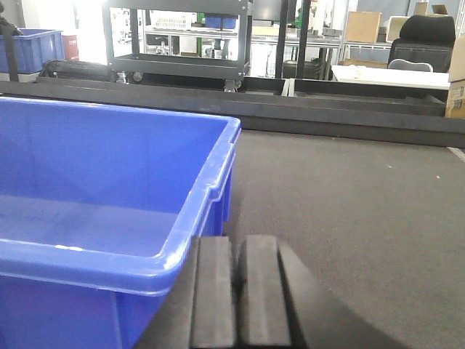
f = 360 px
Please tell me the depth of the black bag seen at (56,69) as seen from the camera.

about 58.7 inches

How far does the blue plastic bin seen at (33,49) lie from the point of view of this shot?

about 62.5 inches

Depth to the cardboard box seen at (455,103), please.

about 43.3 inches

